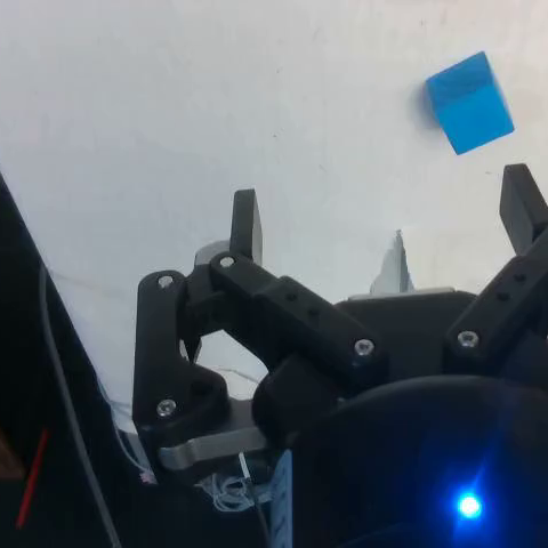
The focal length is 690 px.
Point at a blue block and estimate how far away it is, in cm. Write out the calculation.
Pixel: (465, 91)
Opposite edges: (453, 66), (485, 143)
Apparent size = √((485 - 453)² + (143 - 66)²) = 83 px
True size ≈ 6.7 cm
Distance from the camera = focal length × true size / apparent size = 690 × 6.7 / 83 = 55.7 cm
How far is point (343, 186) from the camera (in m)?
0.657
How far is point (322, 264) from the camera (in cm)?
73.2
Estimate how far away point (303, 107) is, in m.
0.596
